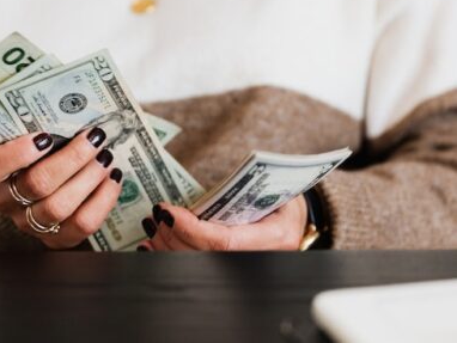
Q: How distant is the banknote at pixel 123,132 from the wristwatch at pixel 316,224 in cm? Number only.
A: 13.0
Q: Distance of the banknote at pixel 123,132 from the lens in cm? Number only.
A: 73.5
Q: What is the depth value of the wristwatch in cm? Number only.
A: 77.0
